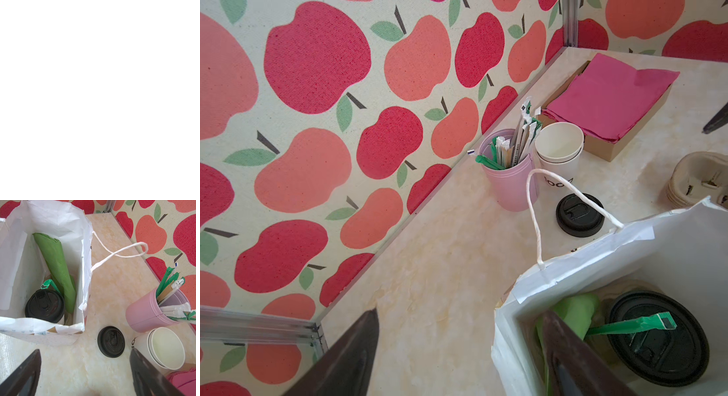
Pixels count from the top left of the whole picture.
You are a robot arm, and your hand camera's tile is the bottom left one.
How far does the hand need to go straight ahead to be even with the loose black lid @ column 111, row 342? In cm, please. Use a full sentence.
Ignoring sideways offset, the loose black lid @ column 111, row 342 is ahead of the fingertips along the gripper's axis by 18.7 cm.
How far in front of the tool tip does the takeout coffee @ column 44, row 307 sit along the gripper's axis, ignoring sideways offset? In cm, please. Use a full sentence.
The fingertips would draw level with the takeout coffee @ column 44, row 307 after a forward move of 14.0 cm.
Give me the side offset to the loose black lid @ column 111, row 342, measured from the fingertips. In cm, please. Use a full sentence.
The left/right displacement of the loose black lid @ column 111, row 342 relative to the tool tip is 8.6 cm right.
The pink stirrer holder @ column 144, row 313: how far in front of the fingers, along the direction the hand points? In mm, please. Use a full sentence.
Looking down the gripper's axis, the fingertips are behind the pink stirrer holder @ column 144, row 313 by 207 mm.
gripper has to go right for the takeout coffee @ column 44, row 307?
nope
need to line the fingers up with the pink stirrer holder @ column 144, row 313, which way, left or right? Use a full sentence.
In this image, the pink stirrer holder @ column 144, row 313 sits on the gripper's right.
